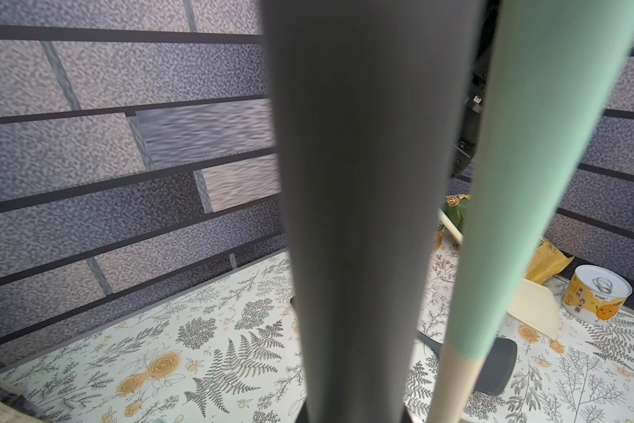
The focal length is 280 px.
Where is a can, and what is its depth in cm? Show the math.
Location: (596, 293)
Edge pixels: (583, 321), (608, 270)
Size in pixels = √((608 - 583)² + (321 - 270)²) = 57 px
True size ≈ 9.5 cm
Depth = focal length · true size / size in pixels = 280 · 9.5 / 57 = 46.7 cm
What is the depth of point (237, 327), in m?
0.455
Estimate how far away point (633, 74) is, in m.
0.448
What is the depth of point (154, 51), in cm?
39.7
